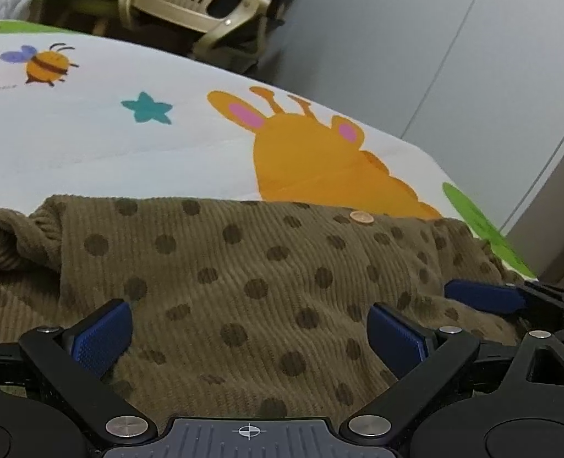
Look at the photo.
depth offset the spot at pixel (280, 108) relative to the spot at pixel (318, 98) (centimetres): -91.6
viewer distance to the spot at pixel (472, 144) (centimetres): 84.9
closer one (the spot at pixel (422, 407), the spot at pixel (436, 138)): spot at pixel (422, 407)
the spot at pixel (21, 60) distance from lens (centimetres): 28.2
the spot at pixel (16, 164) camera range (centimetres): 21.1
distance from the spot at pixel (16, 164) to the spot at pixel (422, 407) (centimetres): 24.5
